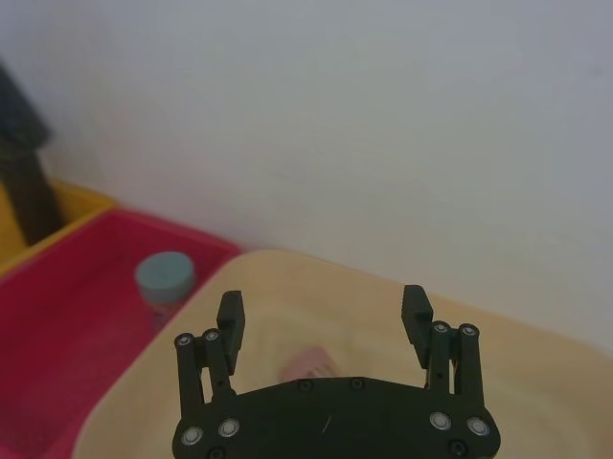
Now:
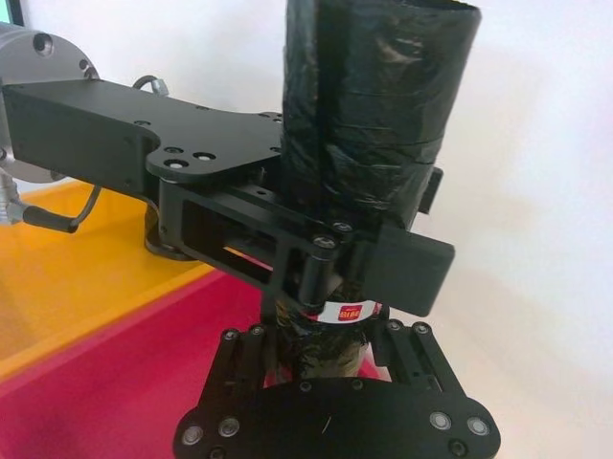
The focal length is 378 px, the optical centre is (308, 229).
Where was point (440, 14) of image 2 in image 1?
out of view
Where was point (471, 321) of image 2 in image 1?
[270, 163]
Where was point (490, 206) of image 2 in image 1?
[230, 64]
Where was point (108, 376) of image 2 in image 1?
[10, 334]
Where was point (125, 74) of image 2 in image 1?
out of view
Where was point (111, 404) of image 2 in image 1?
[22, 356]
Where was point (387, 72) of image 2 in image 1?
out of view
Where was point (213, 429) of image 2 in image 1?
on the gripper
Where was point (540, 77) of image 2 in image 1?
out of view
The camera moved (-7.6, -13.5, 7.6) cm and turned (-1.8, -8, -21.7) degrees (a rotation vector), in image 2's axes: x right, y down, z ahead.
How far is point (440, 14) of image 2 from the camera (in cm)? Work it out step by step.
In image 1: out of view, so can't triangulate
Depth ≈ 7.7 cm
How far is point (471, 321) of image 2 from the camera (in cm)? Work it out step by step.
In image 1: (270, 163)
Lens distortion: small
With the camera's turn undone = (270, 163) rotated by (1.8, 8, 21.7) degrees = (351, 151)
Disparity in y = 151 − 321 = -170 px
Pixels from centre = 151 − 229 = -78 px
Depth = (focal length × move down − pixels from centre × move ahead) ÷ disparity = (378 × (-13.5) − (-78) × 7.6) ÷ (-170) = (-5103 − (-592.8)) ÷ (-170) = -4510.2 ÷ (-170) = 26.5 cm
